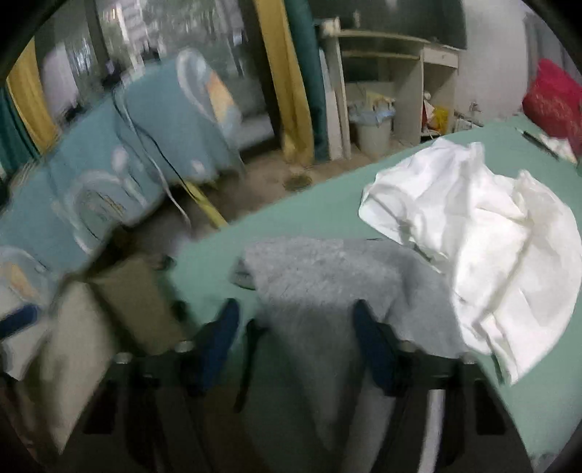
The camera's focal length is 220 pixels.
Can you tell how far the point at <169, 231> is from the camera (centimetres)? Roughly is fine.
Somewhere near 93 centimetres.
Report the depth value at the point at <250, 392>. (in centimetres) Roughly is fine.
The camera is 13 centimetres from the point at <250, 392>.
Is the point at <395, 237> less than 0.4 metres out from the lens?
Yes.
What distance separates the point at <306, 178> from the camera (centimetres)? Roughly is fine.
Depth: 111 centimetres.
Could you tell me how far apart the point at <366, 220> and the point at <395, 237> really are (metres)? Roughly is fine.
They're about 0.03 metres apart.
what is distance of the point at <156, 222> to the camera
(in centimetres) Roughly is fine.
Estimated at 97 centimetres.
